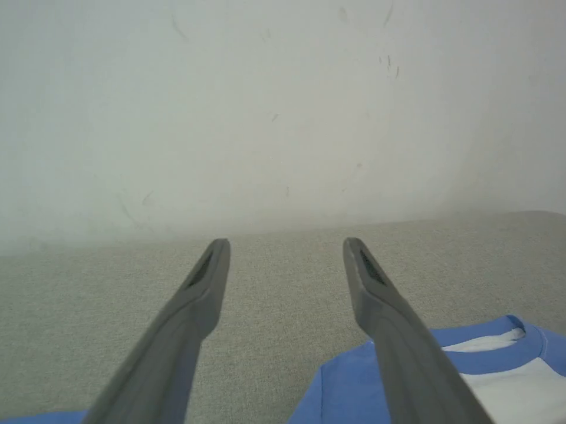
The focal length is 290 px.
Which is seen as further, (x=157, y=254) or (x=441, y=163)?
(x=441, y=163)

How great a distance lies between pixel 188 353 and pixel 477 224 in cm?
50.9

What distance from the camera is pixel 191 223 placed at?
0.527 m

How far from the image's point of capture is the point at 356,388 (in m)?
0.222

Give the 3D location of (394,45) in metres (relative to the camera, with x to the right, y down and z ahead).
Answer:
(0.156, -0.236, 0.393)

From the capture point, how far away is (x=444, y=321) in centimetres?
28.2

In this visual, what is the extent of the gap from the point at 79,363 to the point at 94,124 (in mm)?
307

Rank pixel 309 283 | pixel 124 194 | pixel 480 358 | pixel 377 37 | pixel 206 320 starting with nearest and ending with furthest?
pixel 206 320
pixel 480 358
pixel 309 283
pixel 377 37
pixel 124 194

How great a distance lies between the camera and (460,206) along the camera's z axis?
60.5 centimetres

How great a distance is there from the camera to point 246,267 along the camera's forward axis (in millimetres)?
344

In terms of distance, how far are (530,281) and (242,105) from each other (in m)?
0.442

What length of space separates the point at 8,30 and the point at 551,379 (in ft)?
2.106

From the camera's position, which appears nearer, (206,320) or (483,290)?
(206,320)

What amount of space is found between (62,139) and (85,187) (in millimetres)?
80

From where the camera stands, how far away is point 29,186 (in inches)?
17.48

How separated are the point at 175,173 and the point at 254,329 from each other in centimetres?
29.4

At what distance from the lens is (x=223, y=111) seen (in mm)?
416

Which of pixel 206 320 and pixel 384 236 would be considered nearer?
pixel 206 320

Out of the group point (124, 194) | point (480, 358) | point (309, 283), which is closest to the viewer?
point (480, 358)

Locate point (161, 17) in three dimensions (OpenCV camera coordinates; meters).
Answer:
(-0.144, -0.230, 0.340)

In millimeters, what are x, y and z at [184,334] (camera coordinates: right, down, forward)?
(-23, 28, 69)

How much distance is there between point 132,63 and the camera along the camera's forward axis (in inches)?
14.34

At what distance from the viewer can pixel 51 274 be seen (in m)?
0.330
